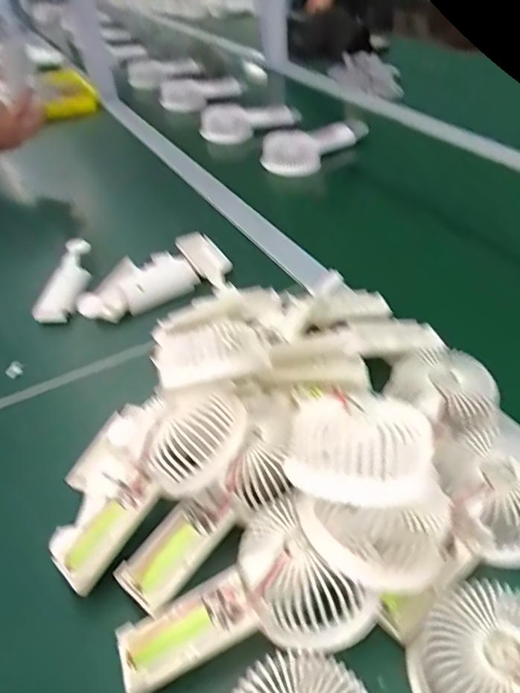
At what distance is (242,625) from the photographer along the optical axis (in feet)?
1.029

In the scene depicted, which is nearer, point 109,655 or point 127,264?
point 109,655

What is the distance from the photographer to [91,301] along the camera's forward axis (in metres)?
0.578

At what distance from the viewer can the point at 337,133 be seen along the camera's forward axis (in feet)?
2.960

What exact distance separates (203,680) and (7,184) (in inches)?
28.66

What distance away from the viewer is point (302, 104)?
1.515 m

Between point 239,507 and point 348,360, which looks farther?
point 348,360

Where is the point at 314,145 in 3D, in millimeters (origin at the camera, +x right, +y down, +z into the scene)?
(89, -325, 868)

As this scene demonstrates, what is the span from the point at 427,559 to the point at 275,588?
0.091 m

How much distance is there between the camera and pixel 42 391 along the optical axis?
20.54 inches

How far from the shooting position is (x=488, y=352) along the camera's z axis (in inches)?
47.00

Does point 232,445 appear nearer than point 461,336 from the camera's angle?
Yes

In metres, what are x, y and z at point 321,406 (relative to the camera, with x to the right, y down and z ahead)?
(0.039, 0.038, 0.338)

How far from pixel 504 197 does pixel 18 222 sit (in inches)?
35.60

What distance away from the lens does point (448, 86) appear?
208.2 centimetres

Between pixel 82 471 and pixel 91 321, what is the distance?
0.219m

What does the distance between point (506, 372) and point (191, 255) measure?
827 mm

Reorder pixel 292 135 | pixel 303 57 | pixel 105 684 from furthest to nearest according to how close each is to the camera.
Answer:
pixel 303 57 > pixel 292 135 > pixel 105 684

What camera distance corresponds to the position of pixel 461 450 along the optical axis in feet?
1.254

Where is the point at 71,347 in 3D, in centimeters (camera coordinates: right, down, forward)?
(-20.7, 0.1, 59.0)

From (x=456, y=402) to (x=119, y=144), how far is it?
0.835 meters

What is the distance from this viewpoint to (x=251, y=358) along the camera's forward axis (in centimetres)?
42.0

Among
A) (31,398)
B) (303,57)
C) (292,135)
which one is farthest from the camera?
(303,57)
